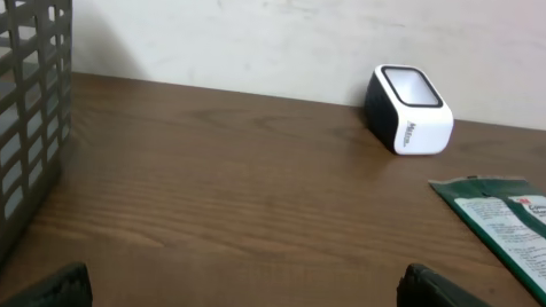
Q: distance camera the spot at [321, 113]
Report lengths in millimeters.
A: 590 mm
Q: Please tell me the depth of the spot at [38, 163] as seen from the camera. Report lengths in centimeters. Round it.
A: 29 cm
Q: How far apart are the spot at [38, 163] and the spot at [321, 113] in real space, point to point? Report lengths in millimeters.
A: 407 mm
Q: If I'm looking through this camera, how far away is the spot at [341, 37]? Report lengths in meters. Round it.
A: 0.57 m
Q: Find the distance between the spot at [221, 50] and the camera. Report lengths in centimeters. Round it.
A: 57 cm
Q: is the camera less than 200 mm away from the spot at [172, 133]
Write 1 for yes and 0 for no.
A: 0
